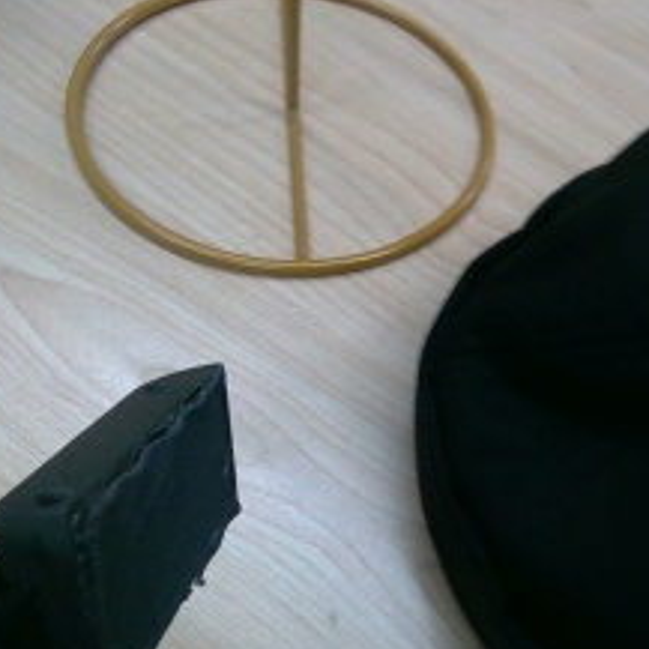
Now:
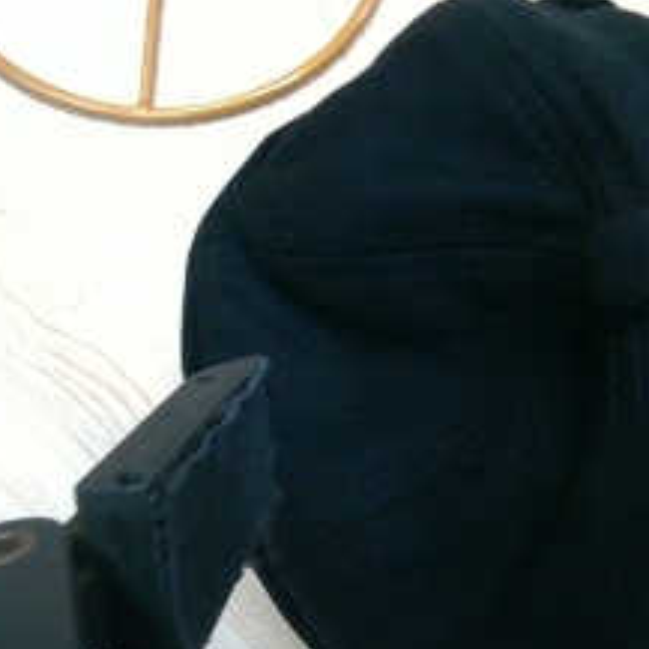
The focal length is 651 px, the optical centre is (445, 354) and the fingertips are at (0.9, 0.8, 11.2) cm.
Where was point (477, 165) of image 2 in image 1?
out of view
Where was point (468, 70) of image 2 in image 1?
out of view
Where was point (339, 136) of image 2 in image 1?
[613, 229]
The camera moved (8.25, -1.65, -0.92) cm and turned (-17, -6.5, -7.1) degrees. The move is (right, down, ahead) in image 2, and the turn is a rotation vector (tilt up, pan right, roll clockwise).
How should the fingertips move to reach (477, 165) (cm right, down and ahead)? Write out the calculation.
Same point in image 1: out of view, so can't triangulate
Depth by eye ~ 12.2 cm
Right of the camera = (x - centre x) * depth / focal length = (477 - 445) * 12.2 / 651 = 0.6 cm
Down from the camera = (y - centre y) * depth / focal length = (165 - 354) * 12.2 / 651 = -3.5 cm
Offset = (right, down, depth) - fingertips = (0.6, -3.5, 12.2) - (0.9, 0.8, 11.2) = (-0.3, -4.3, 1.0) cm
Would closing now pinch that exact spot? no
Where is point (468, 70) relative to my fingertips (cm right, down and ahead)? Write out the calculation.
Same point in image 1: out of view, so can't triangulate
Depth by eye ~ 12.2 cm
Right of the camera = (x - centre x) * depth / focal length = (468 - 445) * 12.2 / 651 = 0.4 cm
Down from the camera = (y - centre y) * depth / focal length = (70 - 354) * 12.2 / 651 = -5.3 cm
Offset = (right, down, depth) - fingertips = (0.4, -5.3, 12.2) - (0.9, 0.8, 11.2) = (-0.5, -6.1, 1.0) cm
Would closing now pinch that exact spot? no
